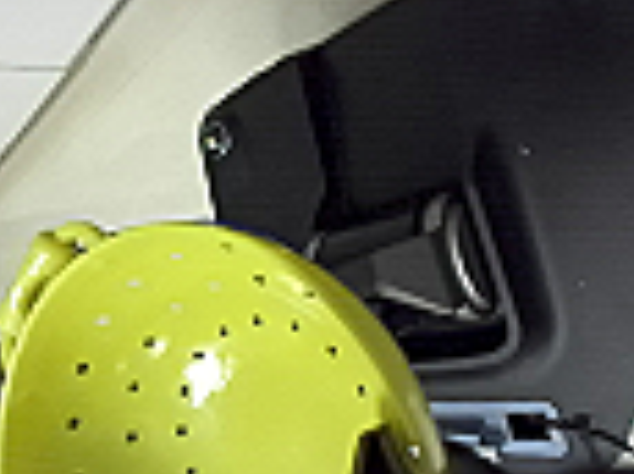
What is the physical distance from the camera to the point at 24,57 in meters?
1.260

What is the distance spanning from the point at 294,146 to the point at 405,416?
1.777 ft

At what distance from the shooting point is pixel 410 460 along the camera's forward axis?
13.9 centimetres

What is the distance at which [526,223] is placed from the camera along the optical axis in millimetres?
449

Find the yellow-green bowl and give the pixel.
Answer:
(201, 377)

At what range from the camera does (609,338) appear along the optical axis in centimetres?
41.8

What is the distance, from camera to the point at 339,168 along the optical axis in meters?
0.653

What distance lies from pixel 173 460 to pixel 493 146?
40.4 cm

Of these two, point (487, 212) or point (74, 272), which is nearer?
point (74, 272)

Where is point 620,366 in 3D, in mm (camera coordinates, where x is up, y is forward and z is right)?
(-110, 415, 256)

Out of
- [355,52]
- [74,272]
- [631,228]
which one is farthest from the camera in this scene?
[355,52]

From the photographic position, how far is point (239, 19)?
1015 mm

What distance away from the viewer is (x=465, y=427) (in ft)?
1.654

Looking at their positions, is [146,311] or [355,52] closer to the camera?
[146,311]

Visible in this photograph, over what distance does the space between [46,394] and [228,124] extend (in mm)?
614

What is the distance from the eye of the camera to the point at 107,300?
0.519ft

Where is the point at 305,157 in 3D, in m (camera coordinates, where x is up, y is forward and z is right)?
(0.104, 0.648, -0.014)

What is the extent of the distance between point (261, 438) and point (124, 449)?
0.045 metres
